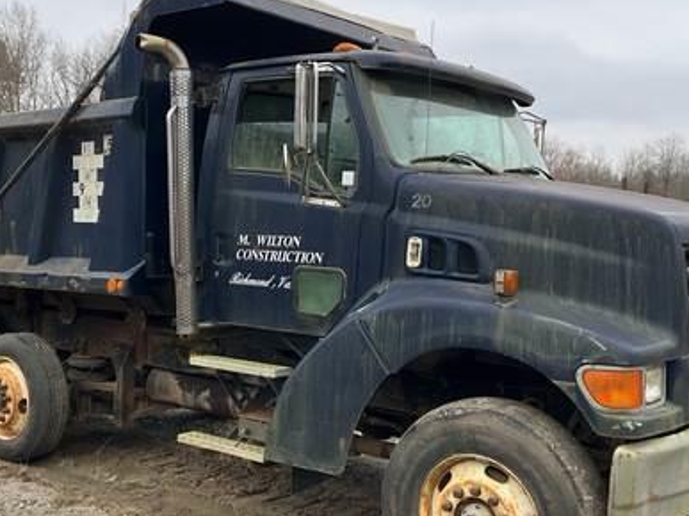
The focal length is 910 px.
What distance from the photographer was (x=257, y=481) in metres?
6.25

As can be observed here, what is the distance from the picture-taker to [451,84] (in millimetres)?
5332

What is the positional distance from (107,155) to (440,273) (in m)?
2.56

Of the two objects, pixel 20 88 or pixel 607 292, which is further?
pixel 20 88

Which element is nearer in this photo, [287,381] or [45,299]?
[287,381]

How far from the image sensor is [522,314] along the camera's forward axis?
4119 mm

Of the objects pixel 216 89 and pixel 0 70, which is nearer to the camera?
pixel 216 89

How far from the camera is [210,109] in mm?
5658

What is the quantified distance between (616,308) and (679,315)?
26cm

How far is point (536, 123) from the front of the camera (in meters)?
6.11

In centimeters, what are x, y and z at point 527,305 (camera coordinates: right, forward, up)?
(84, 420, -22)

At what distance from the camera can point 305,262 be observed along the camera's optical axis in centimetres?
508

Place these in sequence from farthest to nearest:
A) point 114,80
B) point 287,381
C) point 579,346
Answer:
point 114,80 → point 287,381 → point 579,346

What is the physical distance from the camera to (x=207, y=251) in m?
5.55

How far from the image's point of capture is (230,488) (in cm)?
610

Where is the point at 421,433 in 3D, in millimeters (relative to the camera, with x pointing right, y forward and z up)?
(358, 4278, -823)

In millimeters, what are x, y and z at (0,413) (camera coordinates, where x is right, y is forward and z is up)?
(-2524, 6559, -1144)

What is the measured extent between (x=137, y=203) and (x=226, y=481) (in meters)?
2.02

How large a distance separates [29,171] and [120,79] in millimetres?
1127

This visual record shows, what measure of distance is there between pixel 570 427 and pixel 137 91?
3335 mm

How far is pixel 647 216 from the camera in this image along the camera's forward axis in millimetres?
4117

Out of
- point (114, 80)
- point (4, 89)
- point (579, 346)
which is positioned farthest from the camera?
point (4, 89)

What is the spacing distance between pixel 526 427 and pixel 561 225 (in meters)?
0.95
